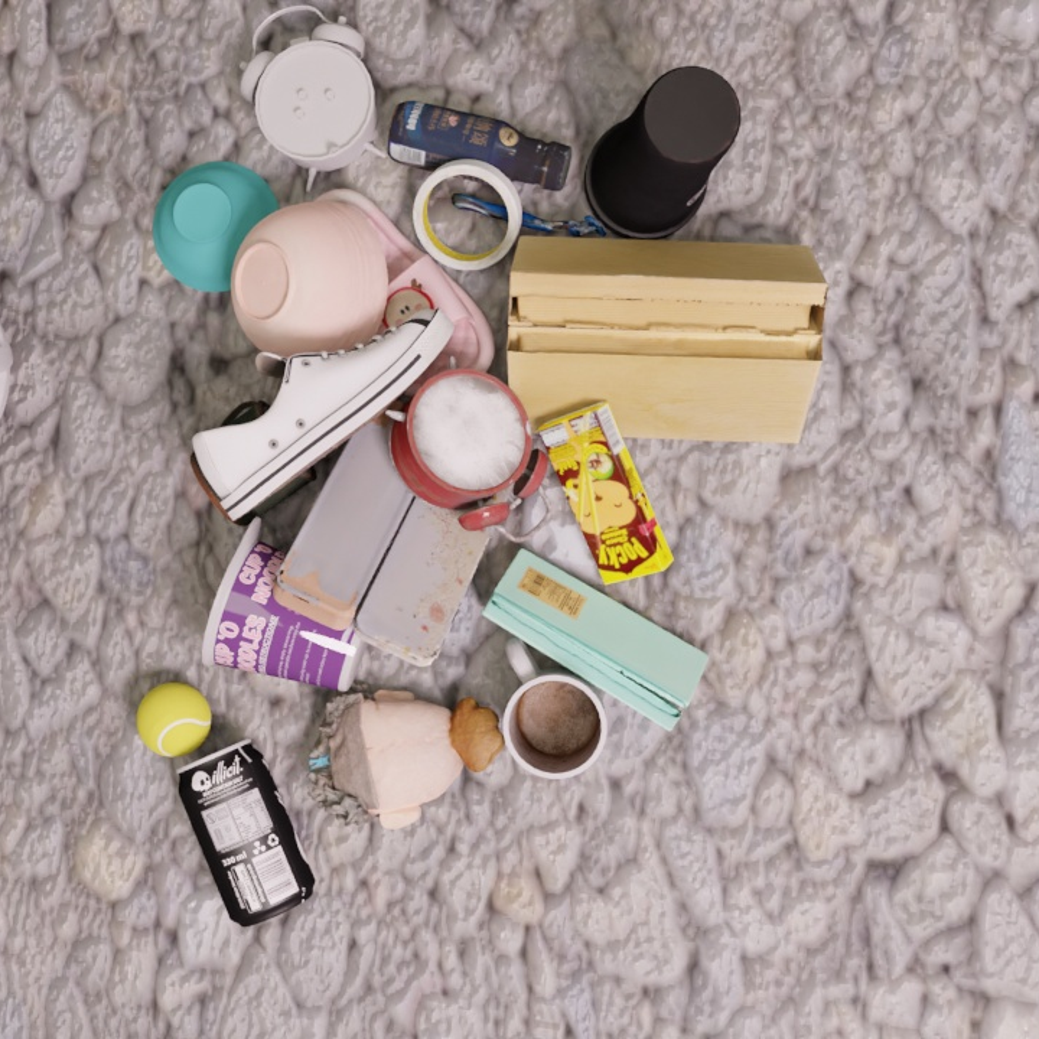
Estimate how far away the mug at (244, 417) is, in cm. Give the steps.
Opposite edges: (222, 419), (280, 504)
Physical size ≈ 9.1 cm
Size in the image = √((280 - 222)² + (504 - 419)²) = 103 px
Focal length ≈ 1320 px
Depth = focal length · physical size / size in the image = 1320 · 9.1 / 103 = 116.6 cm
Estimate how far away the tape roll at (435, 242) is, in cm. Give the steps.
Opposite edges: (467, 159), (467, 271)
Physical size ≈ 9.8 cm
Size in the image = 271 - 159 = 112 px
Depth = focal length · physical size / size in the image = 1320 · 9.8 / 112 = 115.5 cm
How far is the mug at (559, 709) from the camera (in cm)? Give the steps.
Opposite edges: (524, 644), (524, 769)
Physical size ≈ 10.5 cm
Size in the image = 769 - 644 = 125 px
Depth = focal length · physical size / size in the image = 1320 · 10.5 / 125 = 110.9 cm
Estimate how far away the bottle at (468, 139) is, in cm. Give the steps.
Opposite edges: (389, 128), (571, 162)
Physical size ≈ 16.2 cm
Size in the image = √((571 - 389)² + (162 - 128)²) = 185 px
Depth = focal length · physical size / size in the image = 1320 · 16.2 / 185 = 115.6 cm
